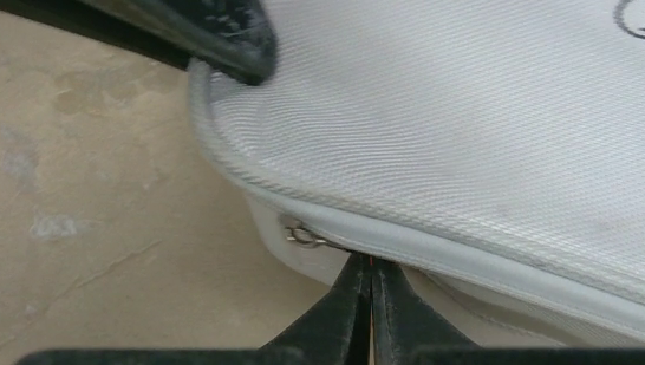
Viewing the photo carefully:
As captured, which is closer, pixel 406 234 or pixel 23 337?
pixel 406 234

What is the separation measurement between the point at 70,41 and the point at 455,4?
0.201 meters

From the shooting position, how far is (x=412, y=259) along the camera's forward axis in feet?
0.403

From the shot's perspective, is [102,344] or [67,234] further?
[67,234]

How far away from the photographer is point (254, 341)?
0.647 ft

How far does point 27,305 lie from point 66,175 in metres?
0.057

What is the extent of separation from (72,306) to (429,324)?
16.8 centimetres

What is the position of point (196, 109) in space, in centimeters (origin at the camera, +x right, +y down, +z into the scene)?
(-3.2, -1.9, 13.8)

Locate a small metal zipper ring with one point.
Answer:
(301, 234)

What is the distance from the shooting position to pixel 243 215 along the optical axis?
8.70 inches

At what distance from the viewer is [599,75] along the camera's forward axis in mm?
137

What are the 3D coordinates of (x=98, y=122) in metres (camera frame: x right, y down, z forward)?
(-0.101, -0.027, 0.246)

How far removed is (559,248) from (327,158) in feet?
0.197

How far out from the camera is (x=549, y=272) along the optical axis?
0.377ft

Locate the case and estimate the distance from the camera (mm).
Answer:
[575,128], 130 mm

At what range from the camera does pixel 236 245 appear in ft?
0.706

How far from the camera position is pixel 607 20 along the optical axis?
0.470 feet

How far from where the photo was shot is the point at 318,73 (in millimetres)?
144

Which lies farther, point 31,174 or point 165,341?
point 31,174
